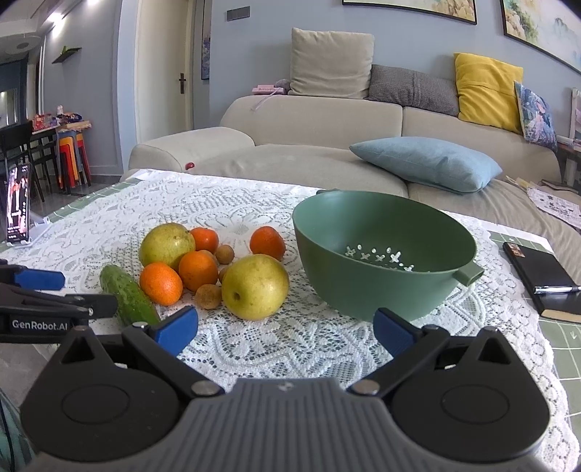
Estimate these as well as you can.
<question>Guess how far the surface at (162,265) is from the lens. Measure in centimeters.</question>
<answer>25.6 centimeters</answer>
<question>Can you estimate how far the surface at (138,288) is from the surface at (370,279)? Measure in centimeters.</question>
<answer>20.9 centimeters</answer>
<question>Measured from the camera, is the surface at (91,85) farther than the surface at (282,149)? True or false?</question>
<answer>true</answer>
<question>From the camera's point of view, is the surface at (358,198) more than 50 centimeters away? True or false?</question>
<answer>false</answer>
